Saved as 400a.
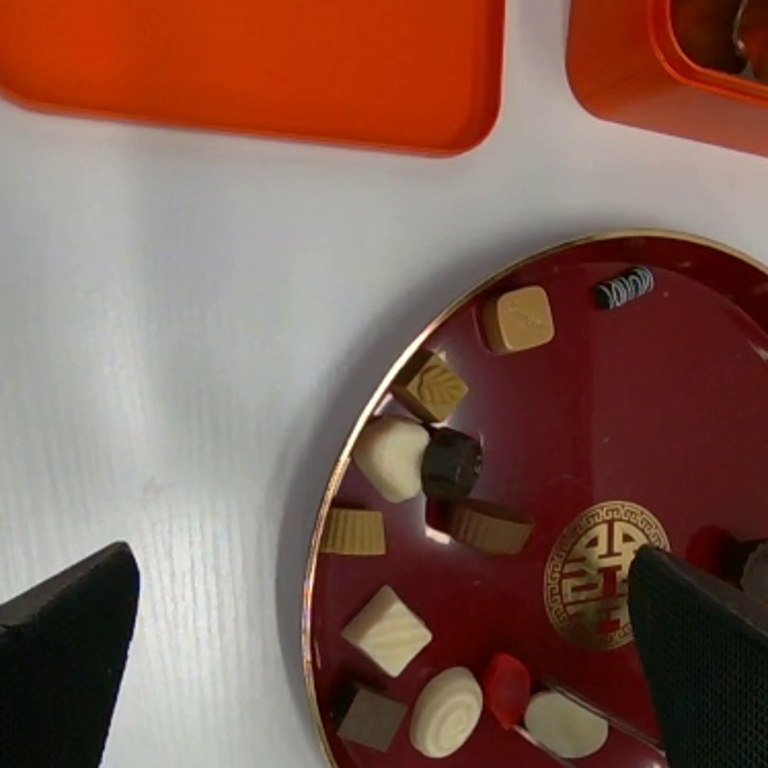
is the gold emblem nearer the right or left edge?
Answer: right
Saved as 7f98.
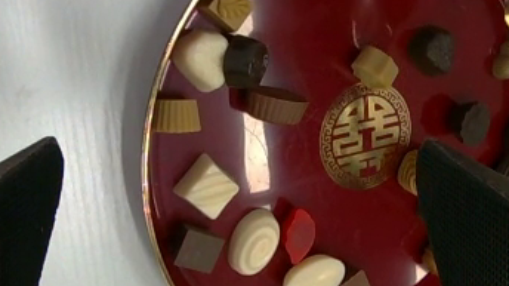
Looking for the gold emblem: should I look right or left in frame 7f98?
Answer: right
